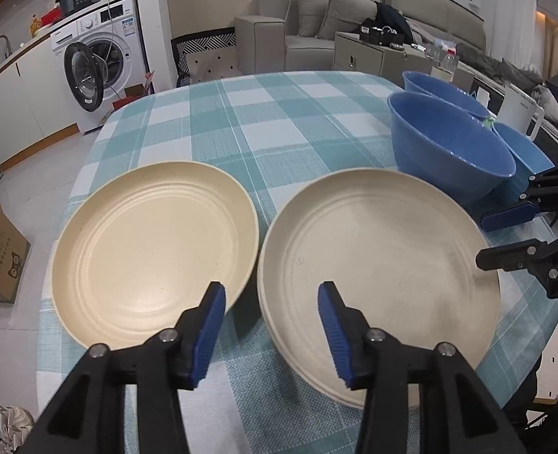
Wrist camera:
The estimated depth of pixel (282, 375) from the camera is 14.2 cm.
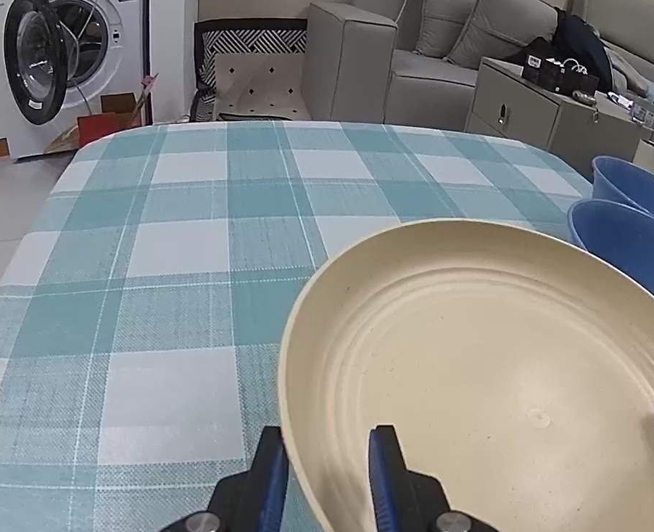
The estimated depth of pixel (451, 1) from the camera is 162.9 cm.
